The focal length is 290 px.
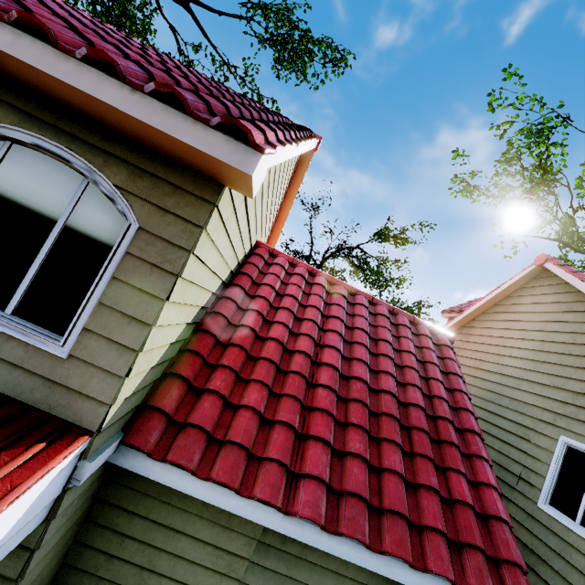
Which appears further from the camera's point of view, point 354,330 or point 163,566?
point 354,330

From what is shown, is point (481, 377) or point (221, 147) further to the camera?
point (481, 377)

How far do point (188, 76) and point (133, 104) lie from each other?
2.38m

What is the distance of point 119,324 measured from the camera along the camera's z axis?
2.58m

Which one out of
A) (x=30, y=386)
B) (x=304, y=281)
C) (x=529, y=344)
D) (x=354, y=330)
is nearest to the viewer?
(x=30, y=386)

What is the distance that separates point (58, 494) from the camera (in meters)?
2.40

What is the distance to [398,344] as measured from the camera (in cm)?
616

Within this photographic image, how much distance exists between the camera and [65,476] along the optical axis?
2369 millimetres

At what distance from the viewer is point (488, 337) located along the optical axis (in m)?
8.48

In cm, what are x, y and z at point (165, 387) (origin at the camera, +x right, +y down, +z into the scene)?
(-154, 115, 356)

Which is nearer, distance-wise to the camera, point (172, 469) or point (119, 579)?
point (172, 469)

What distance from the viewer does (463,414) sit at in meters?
5.29

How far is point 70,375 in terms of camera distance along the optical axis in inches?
98.7

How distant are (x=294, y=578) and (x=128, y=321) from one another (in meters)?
3.72

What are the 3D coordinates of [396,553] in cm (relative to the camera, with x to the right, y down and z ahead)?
(114, 287, 322)

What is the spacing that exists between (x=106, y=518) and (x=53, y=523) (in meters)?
1.19

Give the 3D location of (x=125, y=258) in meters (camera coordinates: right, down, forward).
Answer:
(-1.50, -0.31, 2.63)

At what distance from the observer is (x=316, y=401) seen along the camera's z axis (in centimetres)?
427

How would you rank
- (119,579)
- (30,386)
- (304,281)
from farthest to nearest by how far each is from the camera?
(304,281) → (119,579) → (30,386)

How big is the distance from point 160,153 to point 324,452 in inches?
152

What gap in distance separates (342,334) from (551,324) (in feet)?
17.4

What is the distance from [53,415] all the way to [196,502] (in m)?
2.05

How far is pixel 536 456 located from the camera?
5.91m
